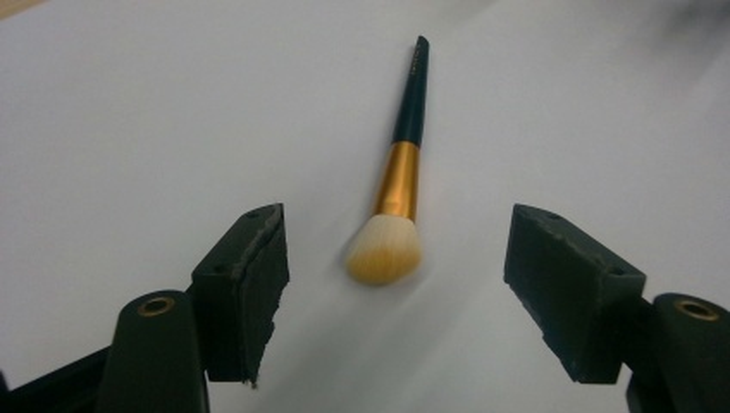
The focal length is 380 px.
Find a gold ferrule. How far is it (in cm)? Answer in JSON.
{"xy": [396, 198], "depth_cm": 18.8}
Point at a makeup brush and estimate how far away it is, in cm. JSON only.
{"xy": [384, 257], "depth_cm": 17.0}
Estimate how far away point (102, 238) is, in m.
0.189
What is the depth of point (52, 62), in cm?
24.7
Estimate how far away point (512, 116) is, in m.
0.239
